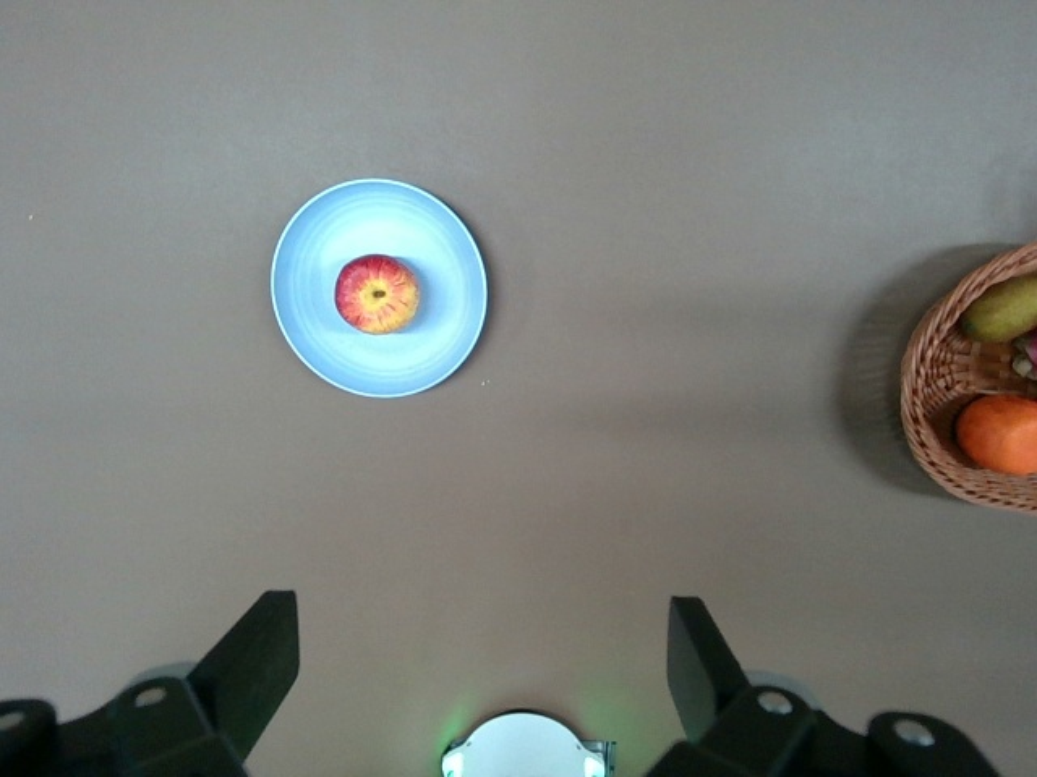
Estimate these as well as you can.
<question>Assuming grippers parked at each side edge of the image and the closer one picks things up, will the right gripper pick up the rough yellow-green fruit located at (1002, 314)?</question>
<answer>yes</answer>
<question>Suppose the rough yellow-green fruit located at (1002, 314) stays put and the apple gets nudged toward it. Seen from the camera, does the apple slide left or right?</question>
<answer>right</answer>
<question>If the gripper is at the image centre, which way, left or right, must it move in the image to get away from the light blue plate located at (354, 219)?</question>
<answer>right</answer>
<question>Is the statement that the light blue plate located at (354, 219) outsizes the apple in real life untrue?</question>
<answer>no</answer>
